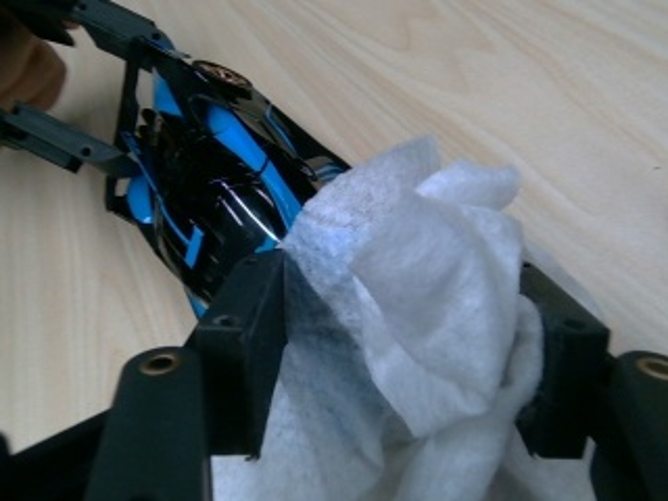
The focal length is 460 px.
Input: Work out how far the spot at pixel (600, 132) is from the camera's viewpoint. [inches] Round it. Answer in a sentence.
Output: The camera is separated from the spot at pixel (600, 132) by 6 inches.
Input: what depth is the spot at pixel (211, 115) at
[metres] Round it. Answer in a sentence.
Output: The spot at pixel (211, 115) is at a depth of 0.13 metres.
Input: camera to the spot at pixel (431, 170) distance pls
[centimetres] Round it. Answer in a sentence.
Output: The camera sees the spot at pixel (431, 170) at a depth of 10 centimetres.
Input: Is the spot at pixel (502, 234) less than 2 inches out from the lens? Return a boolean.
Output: false
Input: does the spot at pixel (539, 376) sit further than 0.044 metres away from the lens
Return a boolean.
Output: true
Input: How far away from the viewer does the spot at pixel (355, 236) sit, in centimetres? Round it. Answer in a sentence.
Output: The range from the camera to the spot at pixel (355, 236) is 9 centimetres.
